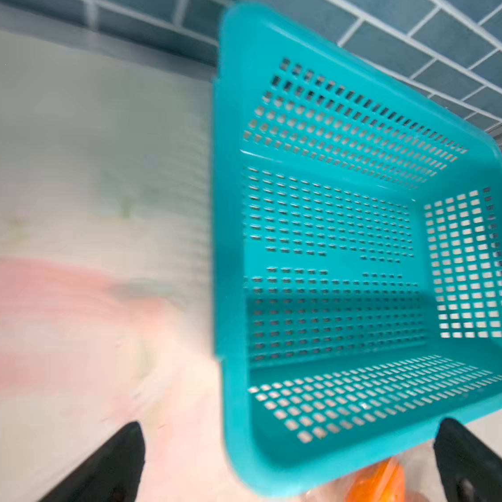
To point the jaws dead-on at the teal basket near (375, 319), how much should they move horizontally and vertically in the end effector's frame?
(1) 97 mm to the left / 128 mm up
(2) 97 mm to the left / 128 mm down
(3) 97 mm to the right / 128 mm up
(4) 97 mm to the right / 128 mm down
(4) 97 mm to the right / 128 mm down
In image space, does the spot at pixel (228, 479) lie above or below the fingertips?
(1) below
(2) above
(1) below
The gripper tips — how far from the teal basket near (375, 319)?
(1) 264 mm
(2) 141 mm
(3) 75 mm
(1) 264 mm
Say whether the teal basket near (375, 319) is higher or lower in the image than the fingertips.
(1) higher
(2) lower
(1) higher
